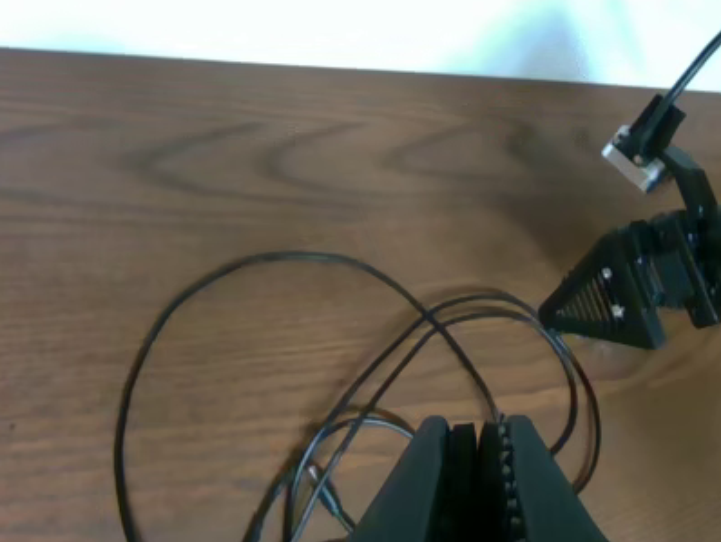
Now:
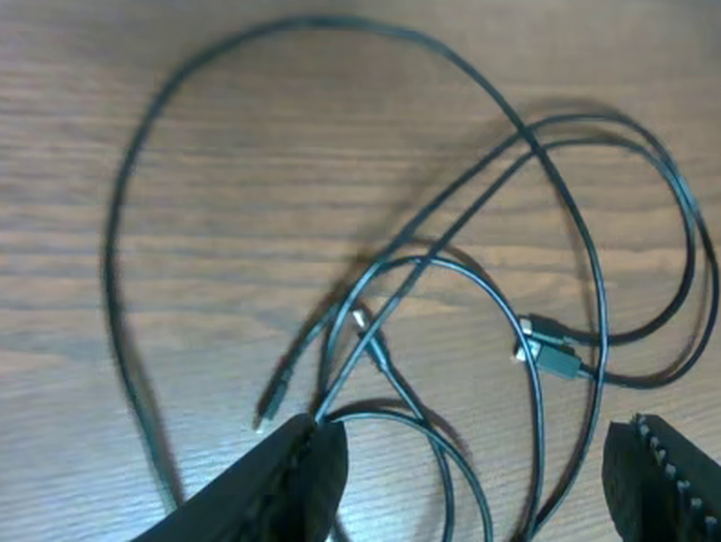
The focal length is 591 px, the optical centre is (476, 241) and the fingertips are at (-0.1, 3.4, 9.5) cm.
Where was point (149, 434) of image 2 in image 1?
out of view
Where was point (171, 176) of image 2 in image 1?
[164, 383]
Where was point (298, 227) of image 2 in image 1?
[261, 409]
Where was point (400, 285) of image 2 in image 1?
[340, 443]
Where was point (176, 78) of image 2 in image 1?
[168, 311]
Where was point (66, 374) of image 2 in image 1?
out of view
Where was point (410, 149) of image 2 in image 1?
[343, 340]
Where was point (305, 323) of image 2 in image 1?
[270, 484]
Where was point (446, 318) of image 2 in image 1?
[382, 466]
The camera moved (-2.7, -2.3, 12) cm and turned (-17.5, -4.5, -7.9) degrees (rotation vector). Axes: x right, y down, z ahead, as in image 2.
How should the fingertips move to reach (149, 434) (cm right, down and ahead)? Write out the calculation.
Match in image 1: out of view, so can't triangulate
Estimated depth: about 26.3 cm
Right of the camera: about -14.8 cm
Down from the camera: about 8.7 cm
Offset = (right, down, depth) - fingertips = (-14.8, 8.7, 26.3) - (-0.1, 3.4, 9.5) = (-14.7, 5.3, 16.8) cm
Between the fingers? no
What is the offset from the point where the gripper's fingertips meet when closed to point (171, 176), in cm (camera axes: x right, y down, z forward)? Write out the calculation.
Match in image 1: (164, 383)
Lens distortion: small
Corrected for the turn = (164, 383) rotated by (17.5, 4.5, 7.9) degrees = (222, 160)
Disparity in x = 222 - 171 = 51 px
Pixels from centre = 222 - 476 = -254 px
Depth = (focal length * move right - pixels from centre * move ahead) / disparity = (591 * (-2.7) - (-254) * 12) / 51 = (-1595.7 - (-3048)) / 51 = 1452.3 / 51 = 28.5 cm
Right of the camera = (x - centre x) * depth / focal length = (171 - 476) * 28.5 / 591 = -14.7 cm
Down from the camera = (y - centre y) * depth / focal length = (176 - 241) * 28.5 / 591 = -3.1 cm
Offset = (right, down, depth) - fingertips = (-14.7, -3.1, 28.5) - (-0.1, 3.4, 9.5) = (-14.6, -6.5, 19.0) cm
Between the fingers? no
